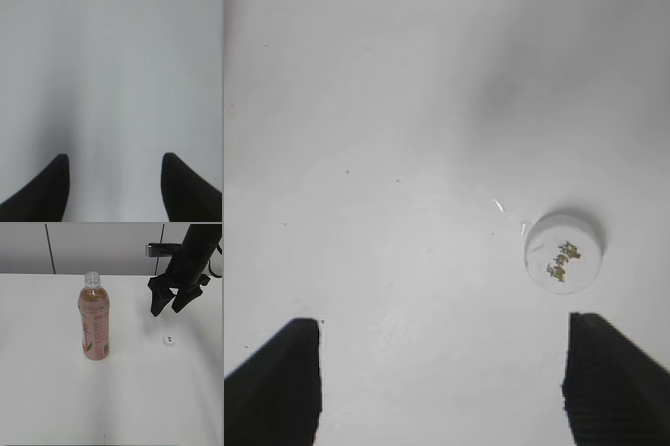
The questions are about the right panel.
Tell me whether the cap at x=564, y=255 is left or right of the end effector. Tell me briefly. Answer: For the cap at x=564, y=255, it's right.
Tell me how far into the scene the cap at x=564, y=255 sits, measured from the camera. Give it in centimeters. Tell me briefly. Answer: 20.2 cm.
